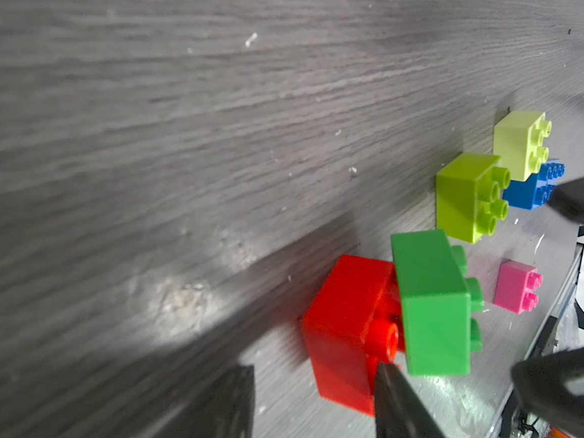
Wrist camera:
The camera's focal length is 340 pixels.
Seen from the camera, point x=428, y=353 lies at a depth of 10 cm.
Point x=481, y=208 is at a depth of 15 cm.
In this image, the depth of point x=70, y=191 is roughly 6 cm.
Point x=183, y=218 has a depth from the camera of 8 cm.
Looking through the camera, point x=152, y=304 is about 8 cm away.
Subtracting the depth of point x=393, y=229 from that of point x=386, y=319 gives -4 cm.
